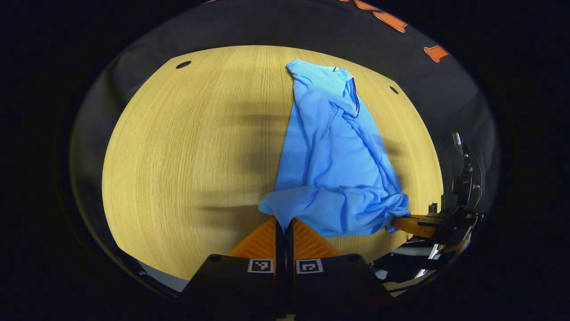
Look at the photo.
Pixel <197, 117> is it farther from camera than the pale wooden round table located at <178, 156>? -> yes
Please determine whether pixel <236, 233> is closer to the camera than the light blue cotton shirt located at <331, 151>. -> yes
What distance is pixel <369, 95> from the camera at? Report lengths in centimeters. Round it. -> 33 centimeters or so.
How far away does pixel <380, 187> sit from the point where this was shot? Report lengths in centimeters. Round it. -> Maybe 21 centimeters.
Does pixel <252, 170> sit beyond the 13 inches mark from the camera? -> no
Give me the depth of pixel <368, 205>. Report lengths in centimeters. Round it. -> Close to 18 centimeters.
